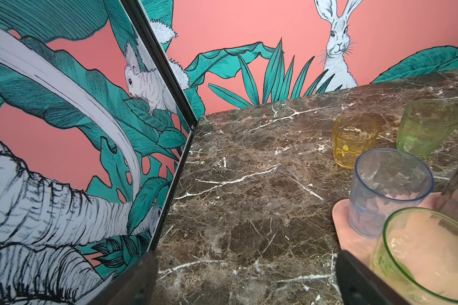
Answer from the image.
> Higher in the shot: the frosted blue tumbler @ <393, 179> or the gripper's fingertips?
In the shot, the frosted blue tumbler @ <393, 179> appears higher than the gripper's fingertips.
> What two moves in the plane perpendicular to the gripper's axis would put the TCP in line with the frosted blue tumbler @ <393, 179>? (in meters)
Shift 0.223m right and 0.062m down.
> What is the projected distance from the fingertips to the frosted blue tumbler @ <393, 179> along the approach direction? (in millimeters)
Roughly 163mm.
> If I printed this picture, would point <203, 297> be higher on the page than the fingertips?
No.
